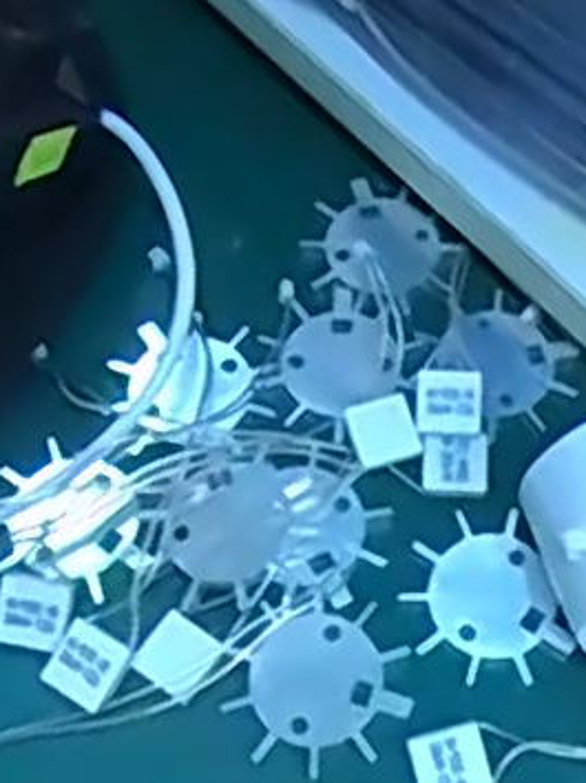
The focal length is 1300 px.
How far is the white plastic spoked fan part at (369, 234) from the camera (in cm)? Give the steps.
Opposite edges: (315, 202), (415, 288)
Actual size: about 3.4 cm
Size in pixels = sqrt((415 - 315)^2 + (288 - 202)^2) = 132 px
Distance from the camera = focal length * actual size / size in pixels = 1300 * 3.4 / 132 = 33.5 cm
